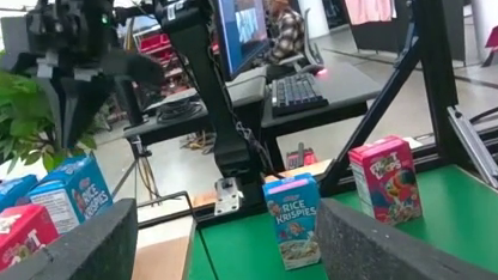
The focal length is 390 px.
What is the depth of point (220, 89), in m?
0.661
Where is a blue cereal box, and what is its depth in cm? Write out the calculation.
Position in the image: (291, 193)
Opposite edges: (287, 178), (309, 263)
Size in pixels = √((309 - 287)² + (263 - 178)²) = 88 px
True size ≈ 12.7 cm
Distance = focal length · true size / size in pixels = 390 · 12.7 / 88 = 56.3 cm
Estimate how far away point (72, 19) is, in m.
0.357
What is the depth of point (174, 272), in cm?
37.5
